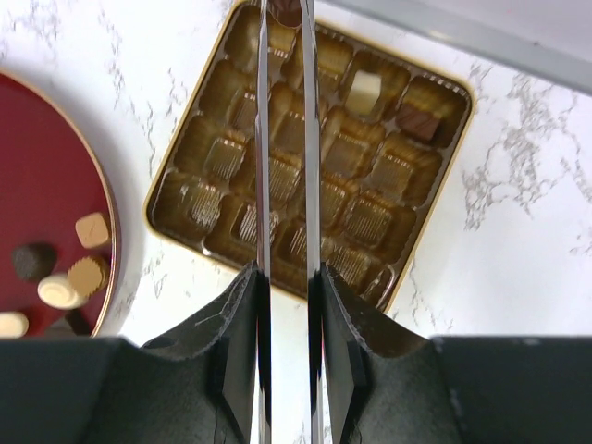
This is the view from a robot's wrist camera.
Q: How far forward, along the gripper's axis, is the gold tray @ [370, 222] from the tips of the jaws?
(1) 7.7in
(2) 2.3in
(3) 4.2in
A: 3
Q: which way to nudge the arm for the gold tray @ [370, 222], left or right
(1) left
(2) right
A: 2
